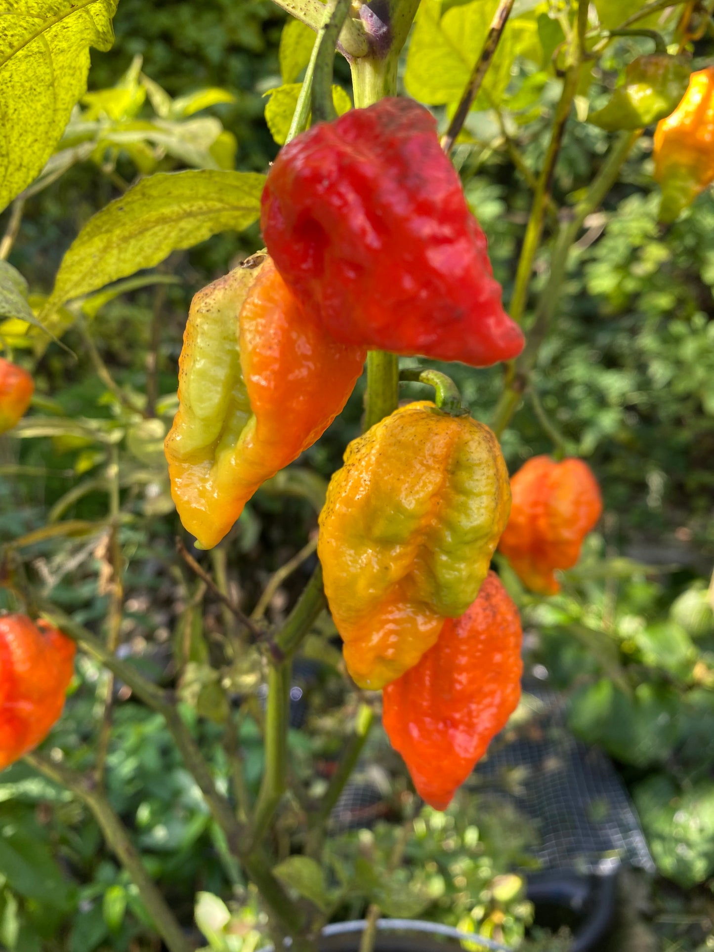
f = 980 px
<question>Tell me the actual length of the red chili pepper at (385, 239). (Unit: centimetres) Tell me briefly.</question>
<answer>Around 5.0 centimeters, longest side.</answer>
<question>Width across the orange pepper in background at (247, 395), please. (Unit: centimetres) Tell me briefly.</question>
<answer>Maybe 3.2 centimeters.</answer>
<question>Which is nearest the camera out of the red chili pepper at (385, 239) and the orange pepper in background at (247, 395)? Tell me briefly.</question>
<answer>The red chili pepper.</answer>
